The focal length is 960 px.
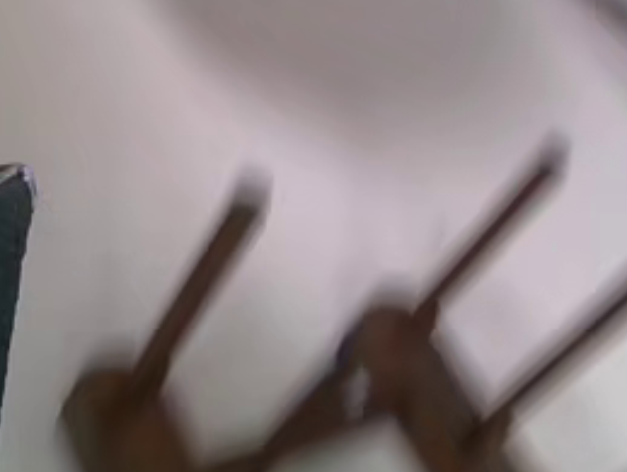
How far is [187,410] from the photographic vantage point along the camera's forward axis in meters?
0.253

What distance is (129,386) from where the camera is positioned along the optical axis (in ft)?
0.776

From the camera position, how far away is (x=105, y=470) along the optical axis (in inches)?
8.86

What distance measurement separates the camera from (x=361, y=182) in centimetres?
33.6

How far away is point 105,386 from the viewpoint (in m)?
0.234
